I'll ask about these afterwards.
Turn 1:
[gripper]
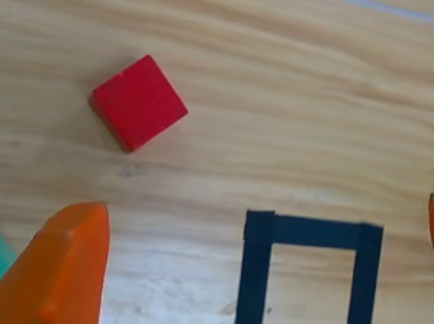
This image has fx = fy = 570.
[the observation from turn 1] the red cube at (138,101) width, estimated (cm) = 4.3
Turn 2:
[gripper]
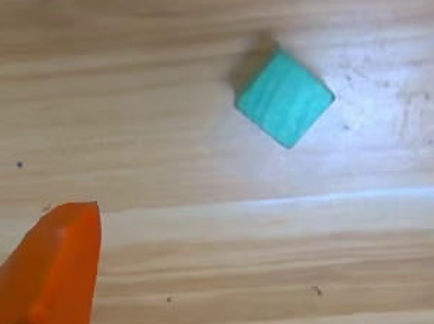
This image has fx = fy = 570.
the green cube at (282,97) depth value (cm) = 31.4
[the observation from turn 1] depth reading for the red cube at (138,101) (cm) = 31.6
